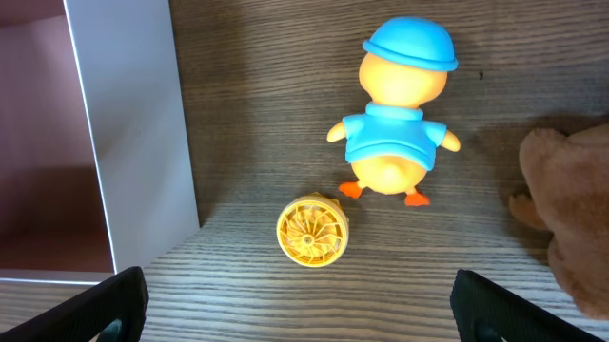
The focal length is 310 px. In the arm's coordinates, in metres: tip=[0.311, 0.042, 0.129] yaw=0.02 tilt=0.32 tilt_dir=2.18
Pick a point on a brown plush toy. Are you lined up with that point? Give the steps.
Brown plush toy: pixel (563, 161)
Where the gripper would land: (336, 186)
Gap right in the image ≈ 0.120 m
Gap up in the image ≈ 0.031 m
Image right, in the arm's axes = (cos(yaw), sin(yaw)) = (cos(0.02), sin(0.02)) = (1.000, 0.020)
Image up, in the arm's axes = (-sin(yaw), cos(yaw)) = (-0.020, 1.000)
Move = gap right × image right + gap up × image up = 0.120 × (1.000, 0.020) + 0.031 × (-0.020, 1.000) = (0.119, 0.033) m
Target = tip + move = (0.311, 0.042) + (0.119, 0.033) = (0.430, 0.075) m
Length of the move = √(0.119² + 0.033²) = 0.123 m
Lined up (within 0.02 m)? 0.123 ≥ 0.02, so no
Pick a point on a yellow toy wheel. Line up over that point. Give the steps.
Yellow toy wheel: pixel (314, 222)
Where the gripper would land: (336, 186)
Gap right in the image ≈ -0.013 m
Gap up in the image ≈ -0.022 m
Image right, in the arm's axes = (cos(yaw), sin(yaw)) = (cos(0.02), sin(0.02)) = (1.000, 0.020)
Image up, in the arm's axes = (-sin(yaw), cos(yaw)) = (-0.020, 1.000)
Move = gap right × image right + gap up × image up = -0.013 × (1.000, 0.020) + (-0.022) × (-0.020, 1.000) = (-0.013, -0.022) m
Target = tip + move = (0.311, 0.042) + (-0.013, -0.022) = (0.298, 0.020) m
Length of the move = √((-0.013)² + (-0.022)²) = 0.026 m
Lined up already (within 0.02 m)? 0.026 ≥ 0.02, so no
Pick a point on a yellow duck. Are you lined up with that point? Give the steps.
Yellow duck: pixel (394, 141)
Where the gripper would land: (336, 186)
Gap right in the image ≈ 0.036 m
Gap up in the image ≈ 0.038 m
Image right, in the arm's axes = (cos(yaw), sin(yaw)) = (cos(0.02), sin(0.02)) = (1.000, 0.020)
Image up, in the arm's axes = (-sin(yaw), cos(yaw)) = (-0.020, 1.000)
Move = gap right × image right + gap up × image up = 0.036 × (1.000, 0.020) + 0.038 × (-0.020, 1.000) = (0.035, 0.039) m
Target = tip + move = (0.311, 0.042) + (0.035, 0.039) = (0.346, 0.081) m
Length of the move = √(0.035² + 0.039²) = 0.052 m
Lined up (within 0.02 m)? 0.052 ≥ 0.02, so no
